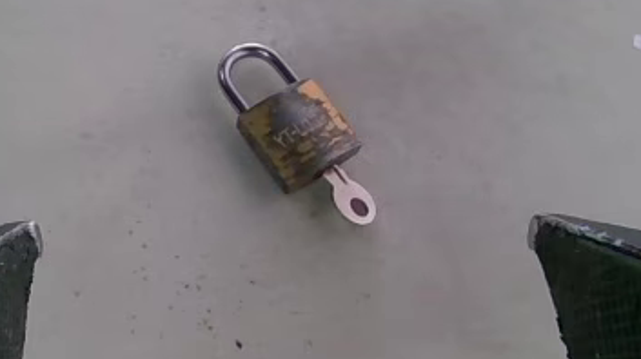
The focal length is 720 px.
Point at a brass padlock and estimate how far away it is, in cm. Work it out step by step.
Position in the image: (298, 135)
Endpoints: (235, 49), (365, 223)
Apparent size = sqrt((365 - 235)**2 + (223 - 49)**2) = 217 px
Physical size ~ 5.9 cm
Depth = focal length * physical size / apparent size = 720 * 5.9 / 217 = 19.6 cm
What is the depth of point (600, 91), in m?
0.20
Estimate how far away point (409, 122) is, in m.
0.19
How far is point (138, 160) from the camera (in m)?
0.18
